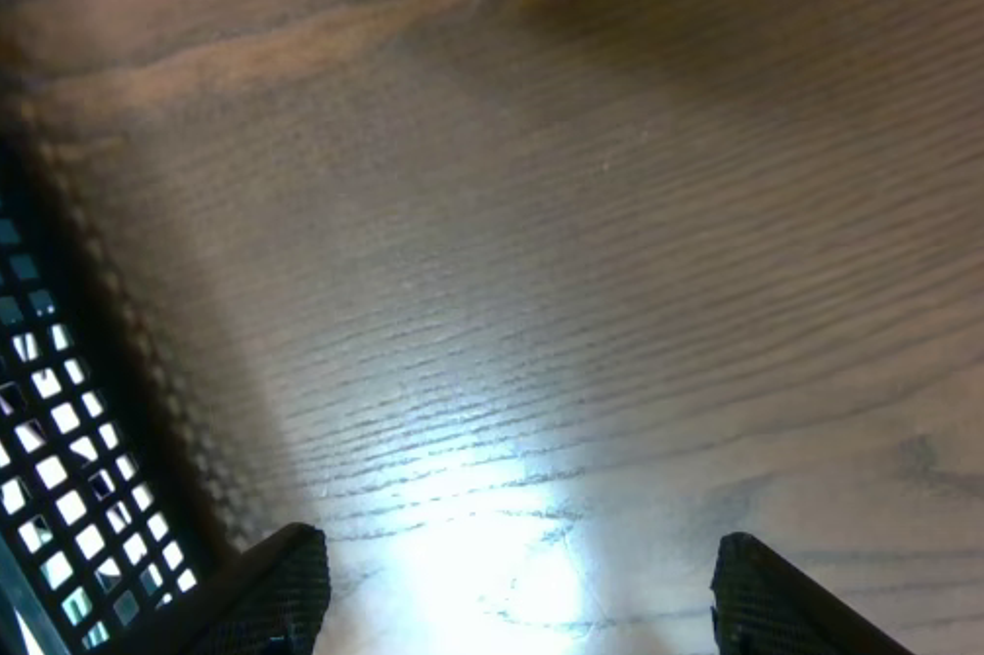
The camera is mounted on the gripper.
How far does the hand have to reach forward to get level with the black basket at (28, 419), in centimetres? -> Roughly 8.6 cm
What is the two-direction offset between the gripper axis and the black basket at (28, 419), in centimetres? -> Left 14.3 cm, down 2.5 cm
